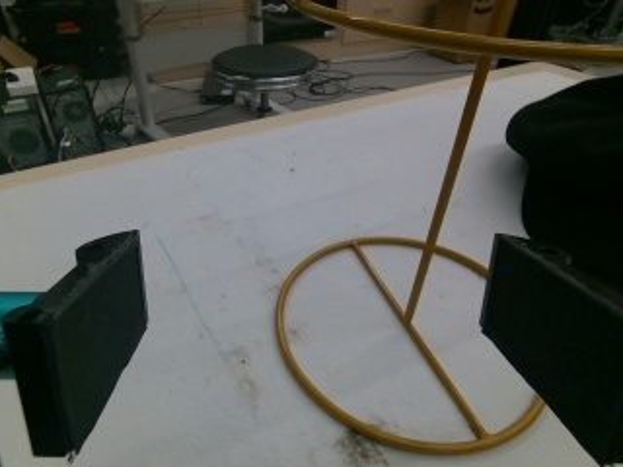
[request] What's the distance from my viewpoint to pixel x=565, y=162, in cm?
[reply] roughly 33.8 centimetres
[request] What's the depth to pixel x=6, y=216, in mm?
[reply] roughly 317 millimetres
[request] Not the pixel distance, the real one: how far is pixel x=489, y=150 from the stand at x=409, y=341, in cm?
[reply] roughly 29.1 centimetres
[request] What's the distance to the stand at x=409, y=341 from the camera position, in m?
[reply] roughly 0.248 metres
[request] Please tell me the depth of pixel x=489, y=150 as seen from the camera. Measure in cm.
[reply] roughly 46.2 centimetres
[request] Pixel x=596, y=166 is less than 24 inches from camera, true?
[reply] yes
